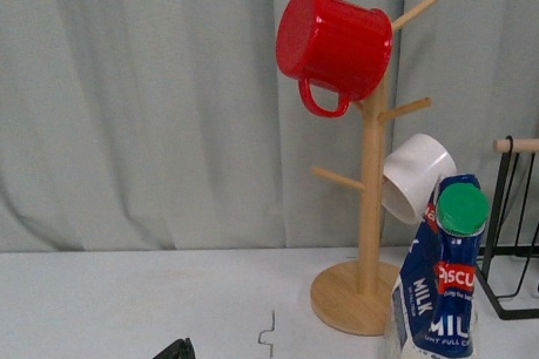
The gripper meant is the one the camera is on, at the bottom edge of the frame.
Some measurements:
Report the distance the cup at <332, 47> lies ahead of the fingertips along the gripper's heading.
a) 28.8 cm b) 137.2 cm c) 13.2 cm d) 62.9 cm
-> a
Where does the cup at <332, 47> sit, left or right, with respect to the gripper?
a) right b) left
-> b
